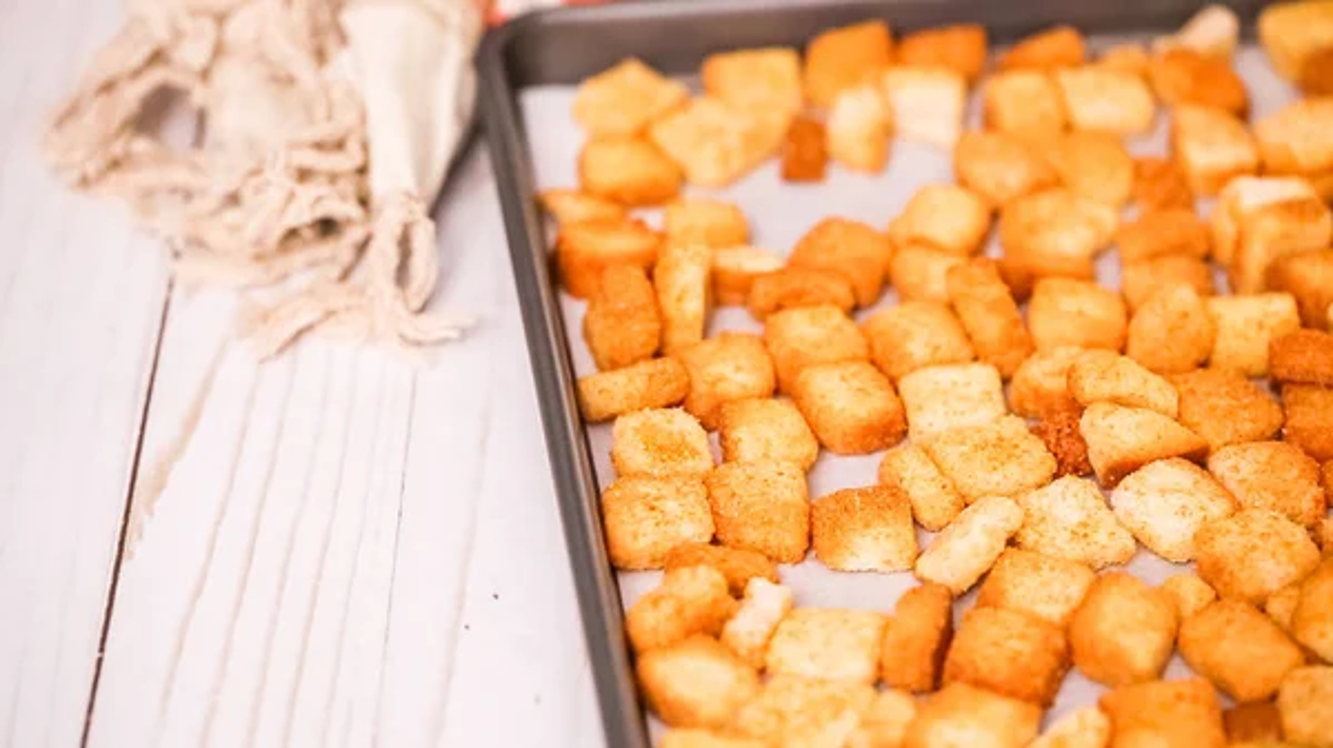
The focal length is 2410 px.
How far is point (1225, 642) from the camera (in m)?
0.390
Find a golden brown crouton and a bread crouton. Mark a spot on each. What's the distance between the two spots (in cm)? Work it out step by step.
Golden brown crouton: pixel (1254, 553), depth: about 40.2 cm
Bread crouton: pixel (1134, 440), depth: about 42.3 cm
Gap across the image: about 2.4 cm
Depth gap = 42.3 - 40.2 = 2.1 cm
Distance = sqrt(gap across the image^2 + depth gap^2) = sqrt(2.4^2 + 2.1^2) = 3.2 cm
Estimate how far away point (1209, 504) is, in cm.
41.4
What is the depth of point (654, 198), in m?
0.485
